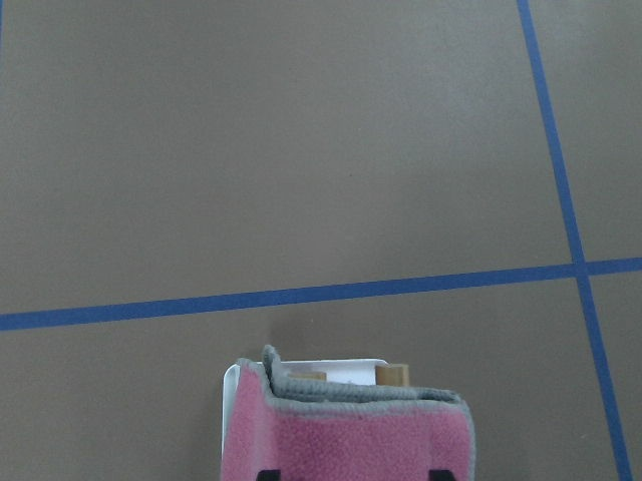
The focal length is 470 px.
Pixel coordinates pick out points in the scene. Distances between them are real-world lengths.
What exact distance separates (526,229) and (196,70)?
0.870 ft

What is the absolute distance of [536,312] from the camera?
33.1 centimetres

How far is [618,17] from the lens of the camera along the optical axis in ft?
1.305

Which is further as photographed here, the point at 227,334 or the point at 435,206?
the point at 435,206

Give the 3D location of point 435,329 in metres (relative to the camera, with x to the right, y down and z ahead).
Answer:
(0.078, 0.059, 0.318)

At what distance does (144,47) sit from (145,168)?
91mm

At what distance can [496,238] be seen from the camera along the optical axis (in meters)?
0.338

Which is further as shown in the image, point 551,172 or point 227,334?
point 551,172

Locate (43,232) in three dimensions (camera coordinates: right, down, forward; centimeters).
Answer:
(-17.6, -0.6, 29.4)

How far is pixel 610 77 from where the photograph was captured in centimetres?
38.3

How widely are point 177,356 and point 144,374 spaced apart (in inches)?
0.84

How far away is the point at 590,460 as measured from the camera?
1.029 feet

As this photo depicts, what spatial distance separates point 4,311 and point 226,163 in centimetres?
16.4

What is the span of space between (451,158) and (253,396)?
0.237 meters

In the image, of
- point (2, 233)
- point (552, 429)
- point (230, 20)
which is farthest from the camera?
point (230, 20)

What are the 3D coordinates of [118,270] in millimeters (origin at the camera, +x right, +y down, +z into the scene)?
(-129, 17, 296)

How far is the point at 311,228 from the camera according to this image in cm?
32.0

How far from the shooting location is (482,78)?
0.365 metres

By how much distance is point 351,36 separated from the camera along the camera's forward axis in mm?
356

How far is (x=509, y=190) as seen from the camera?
348 mm

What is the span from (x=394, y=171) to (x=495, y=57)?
13.2 cm

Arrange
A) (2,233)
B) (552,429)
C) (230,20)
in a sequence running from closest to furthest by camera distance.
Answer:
1. (2,233)
2. (552,429)
3. (230,20)

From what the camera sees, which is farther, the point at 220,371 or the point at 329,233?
the point at 329,233
